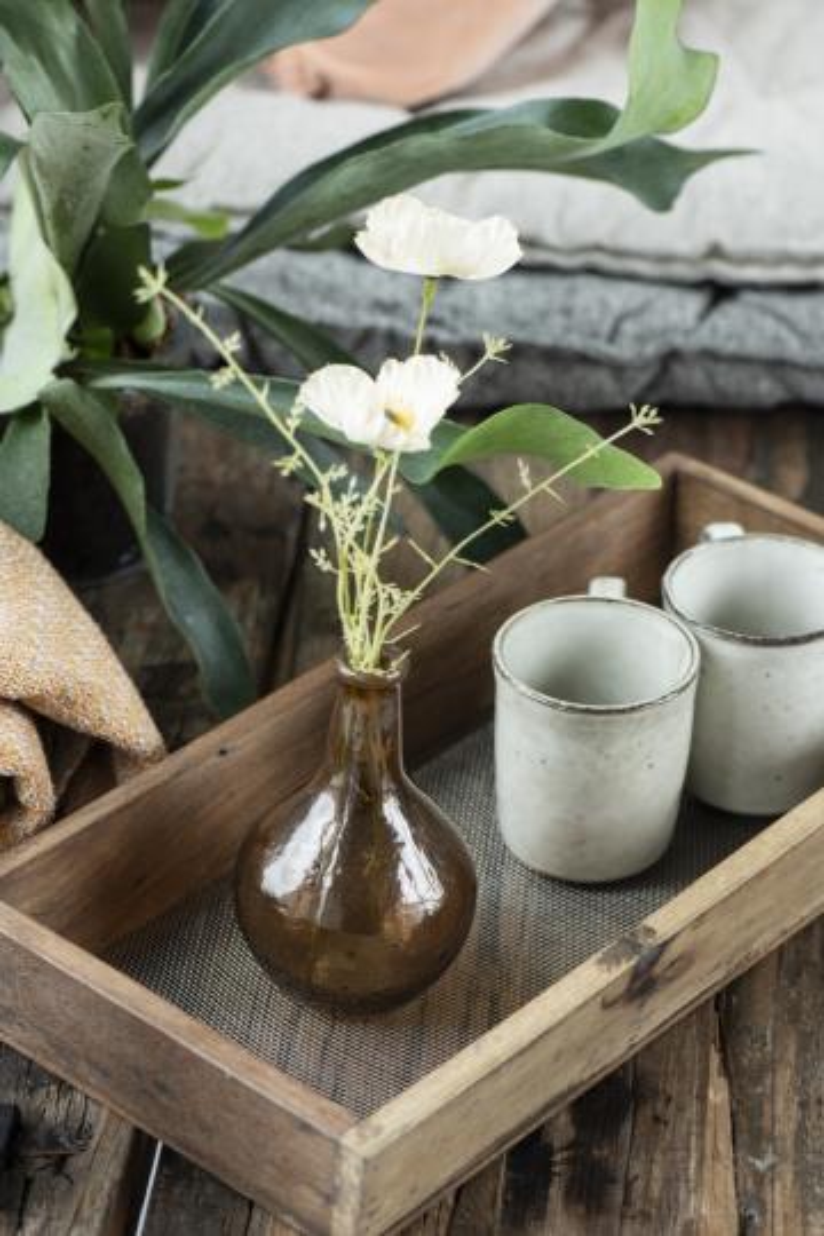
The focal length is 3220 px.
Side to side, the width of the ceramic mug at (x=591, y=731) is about 0.3 ft.
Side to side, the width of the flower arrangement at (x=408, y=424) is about 0.7 ft.
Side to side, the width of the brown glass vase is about 0.3 ft.
